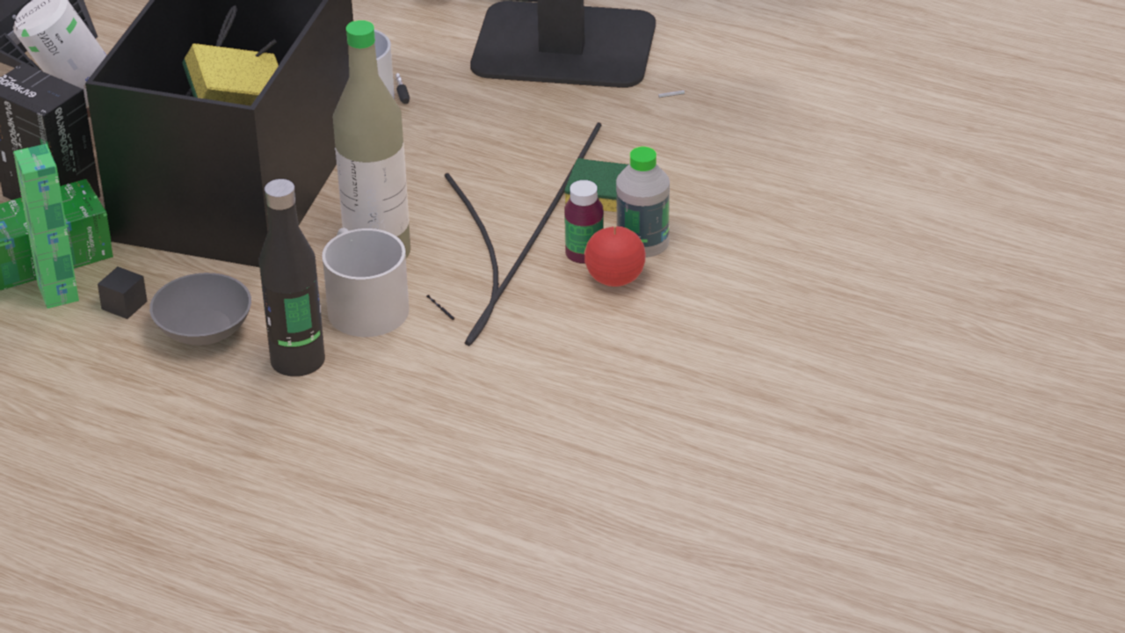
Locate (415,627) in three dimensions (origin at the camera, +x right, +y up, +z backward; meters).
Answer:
(-0.143, -0.301, -2.560)

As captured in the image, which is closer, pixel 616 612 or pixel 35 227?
pixel 616 612

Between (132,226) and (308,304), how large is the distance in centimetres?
32.7

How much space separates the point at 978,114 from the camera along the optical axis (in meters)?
3.216

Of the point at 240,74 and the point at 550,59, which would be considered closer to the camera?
the point at 240,74

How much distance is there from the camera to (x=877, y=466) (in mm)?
2727

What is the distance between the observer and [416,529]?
2.667 m

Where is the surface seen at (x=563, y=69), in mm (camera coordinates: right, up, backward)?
(2, 307, -3291)

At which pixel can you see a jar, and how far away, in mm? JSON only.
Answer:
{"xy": [59, 41], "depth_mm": 3110}

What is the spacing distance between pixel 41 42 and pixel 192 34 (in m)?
0.180

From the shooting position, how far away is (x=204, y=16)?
3.186 meters

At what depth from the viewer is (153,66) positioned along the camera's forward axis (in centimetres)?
307.0

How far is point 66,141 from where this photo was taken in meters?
3.030

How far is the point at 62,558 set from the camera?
2.644 m

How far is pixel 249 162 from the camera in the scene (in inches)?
114.69

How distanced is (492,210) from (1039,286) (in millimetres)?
635

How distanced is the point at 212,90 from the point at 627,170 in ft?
1.564

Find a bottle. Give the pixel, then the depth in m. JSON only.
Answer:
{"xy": [290, 288], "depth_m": 2.780}

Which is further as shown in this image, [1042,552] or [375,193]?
[375,193]
